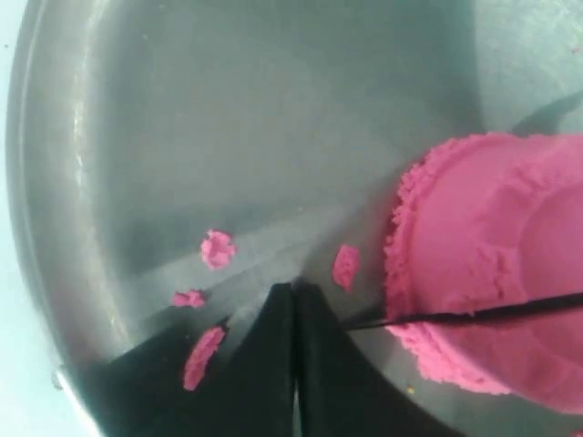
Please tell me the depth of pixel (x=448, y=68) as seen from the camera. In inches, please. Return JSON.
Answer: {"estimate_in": 5.2}
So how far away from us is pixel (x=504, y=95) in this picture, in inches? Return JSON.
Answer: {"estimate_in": 5.3}
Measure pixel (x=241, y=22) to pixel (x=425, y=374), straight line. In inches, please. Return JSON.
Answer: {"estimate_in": 4.2}
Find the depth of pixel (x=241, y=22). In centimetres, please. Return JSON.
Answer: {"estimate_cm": 12.1}
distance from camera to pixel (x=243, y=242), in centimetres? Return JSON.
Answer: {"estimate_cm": 11.8}
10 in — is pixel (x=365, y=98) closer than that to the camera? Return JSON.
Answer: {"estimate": true}
